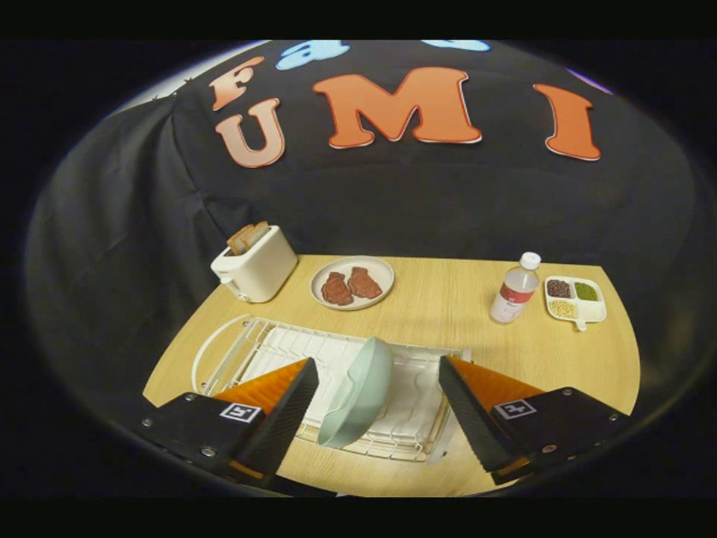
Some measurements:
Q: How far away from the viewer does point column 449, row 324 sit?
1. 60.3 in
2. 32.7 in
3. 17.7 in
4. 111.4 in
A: 3
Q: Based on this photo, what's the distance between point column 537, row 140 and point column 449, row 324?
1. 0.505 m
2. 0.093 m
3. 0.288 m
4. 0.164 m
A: 1
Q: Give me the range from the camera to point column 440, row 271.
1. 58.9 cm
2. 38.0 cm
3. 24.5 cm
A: 1
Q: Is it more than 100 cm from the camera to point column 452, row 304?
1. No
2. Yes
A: 1
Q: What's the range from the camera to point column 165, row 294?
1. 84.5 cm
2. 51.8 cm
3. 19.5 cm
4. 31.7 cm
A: 1
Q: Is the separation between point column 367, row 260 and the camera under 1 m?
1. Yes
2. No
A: 1
